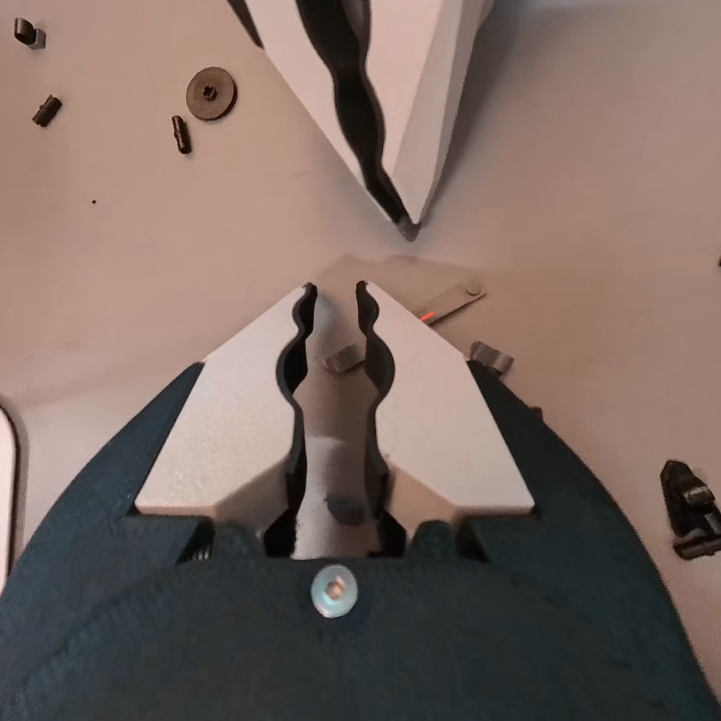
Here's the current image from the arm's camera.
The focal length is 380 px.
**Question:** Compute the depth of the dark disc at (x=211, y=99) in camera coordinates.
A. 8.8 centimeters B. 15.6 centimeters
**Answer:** B. 15.6 centimeters

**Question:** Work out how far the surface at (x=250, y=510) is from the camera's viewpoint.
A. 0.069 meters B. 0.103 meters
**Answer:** A. 0.069 meters

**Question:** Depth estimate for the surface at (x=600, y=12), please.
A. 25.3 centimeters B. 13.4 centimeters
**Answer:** B. 13.4 centimeters

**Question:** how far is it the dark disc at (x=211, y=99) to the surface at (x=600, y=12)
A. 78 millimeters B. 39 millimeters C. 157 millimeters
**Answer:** C. 157 millimeters

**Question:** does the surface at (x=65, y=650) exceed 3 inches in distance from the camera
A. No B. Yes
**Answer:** A. No

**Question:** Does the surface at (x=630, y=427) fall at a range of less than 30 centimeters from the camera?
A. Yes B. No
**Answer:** A. Yes

